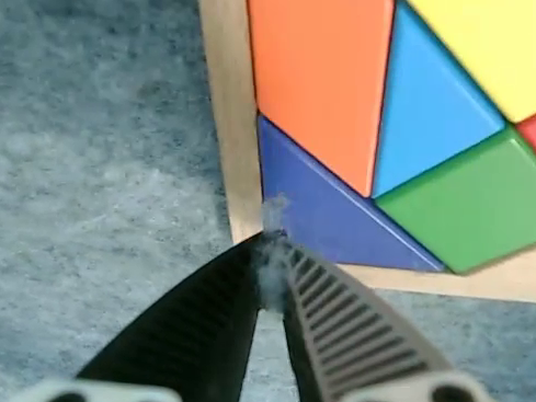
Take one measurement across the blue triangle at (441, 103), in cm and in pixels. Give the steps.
True size ~ 2.3 cm
Edge pixels: (385, 97), (498, 111)
Apparent size = sqrt((498 - 385)**2 + (111 - 97)**2) = 114 px
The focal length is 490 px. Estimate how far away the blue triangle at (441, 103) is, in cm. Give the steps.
Distance = focal length * true size / apparent size = 490 * 2.3 / 114 = 9.9 cm
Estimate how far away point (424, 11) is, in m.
0.09
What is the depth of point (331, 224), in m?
0.13
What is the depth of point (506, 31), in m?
0.09
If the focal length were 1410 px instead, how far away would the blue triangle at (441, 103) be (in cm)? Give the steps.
Distance = focal length * true size / apparent size = 1410 * 2.3 / 114 = 28.4 cm
